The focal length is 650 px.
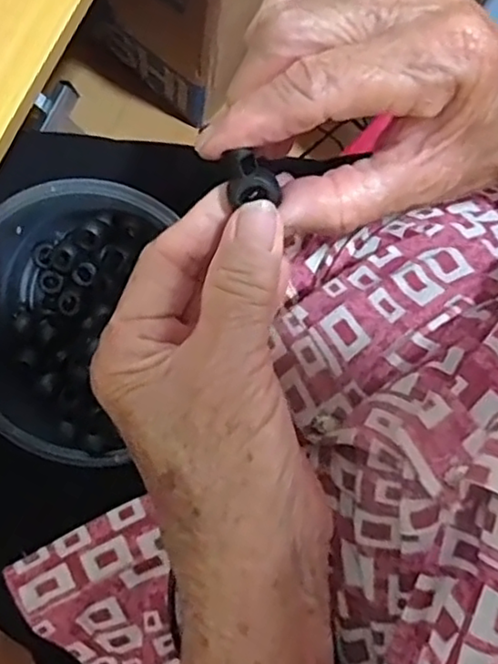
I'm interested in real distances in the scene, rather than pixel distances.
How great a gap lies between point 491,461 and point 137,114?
2.303 feet

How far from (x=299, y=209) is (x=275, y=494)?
0.292 feet

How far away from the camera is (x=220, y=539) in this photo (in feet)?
0.644

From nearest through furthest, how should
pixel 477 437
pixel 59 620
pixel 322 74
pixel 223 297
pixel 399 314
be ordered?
pixel 322 74
pixel 223 297
pixel 477 437
pixel 399 314
pixel 59 620

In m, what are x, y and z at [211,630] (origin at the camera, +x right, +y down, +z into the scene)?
(-0.012, 0.083, 0.201)

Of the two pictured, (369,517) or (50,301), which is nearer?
(369,517)

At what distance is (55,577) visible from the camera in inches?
12.99

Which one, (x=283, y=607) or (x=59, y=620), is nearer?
(x=283, y=607)

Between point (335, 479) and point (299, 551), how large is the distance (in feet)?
0.222

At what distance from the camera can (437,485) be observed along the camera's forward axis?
0.239 meters

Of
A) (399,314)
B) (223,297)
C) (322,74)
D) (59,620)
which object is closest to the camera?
(322,74)

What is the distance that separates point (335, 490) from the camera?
0.904 ft

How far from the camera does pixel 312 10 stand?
0.632 ft

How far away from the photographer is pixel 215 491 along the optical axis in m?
0.196

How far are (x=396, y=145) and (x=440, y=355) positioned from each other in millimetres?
90

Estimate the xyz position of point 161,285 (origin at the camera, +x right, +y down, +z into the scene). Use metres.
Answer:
(-0.030, -0.016, 0.224)

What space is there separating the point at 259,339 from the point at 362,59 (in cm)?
9.0

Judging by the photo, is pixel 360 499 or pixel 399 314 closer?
pixel 360 499

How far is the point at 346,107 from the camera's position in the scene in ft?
0.636

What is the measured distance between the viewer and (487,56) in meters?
0.190

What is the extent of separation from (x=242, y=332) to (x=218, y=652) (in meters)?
0.090

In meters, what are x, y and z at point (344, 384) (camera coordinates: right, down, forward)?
(0.039, 0.021, 0.292)

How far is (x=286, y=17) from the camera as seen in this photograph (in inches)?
7.59
